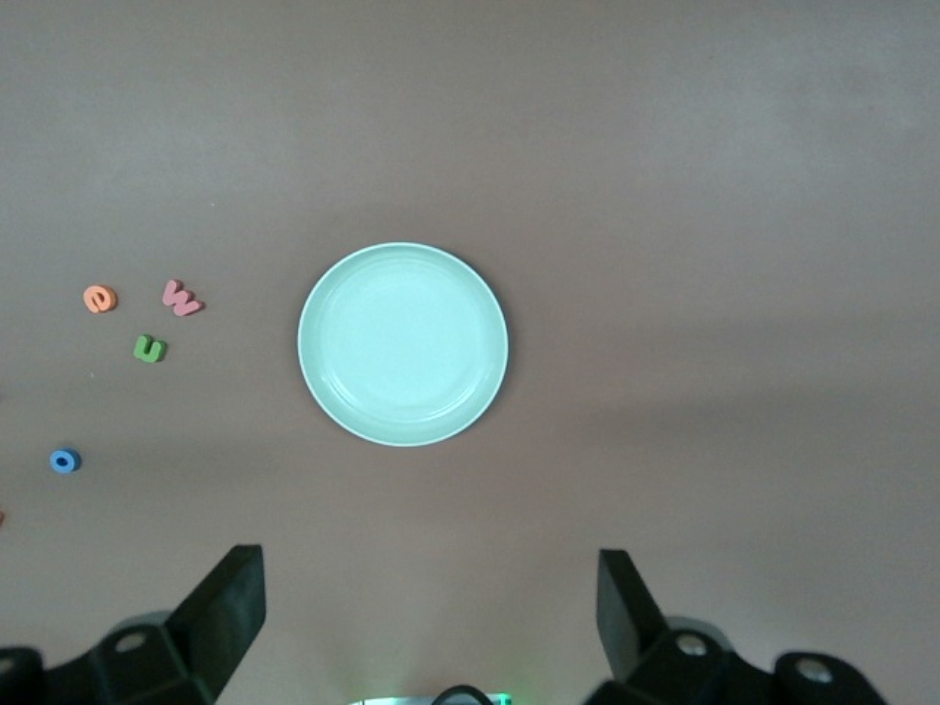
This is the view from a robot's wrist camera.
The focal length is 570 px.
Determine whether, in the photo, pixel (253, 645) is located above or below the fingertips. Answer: below
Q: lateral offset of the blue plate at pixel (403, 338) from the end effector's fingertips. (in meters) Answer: 0.054 to the left
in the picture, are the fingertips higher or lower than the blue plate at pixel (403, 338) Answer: lower
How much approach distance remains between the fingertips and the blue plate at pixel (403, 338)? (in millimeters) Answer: 399
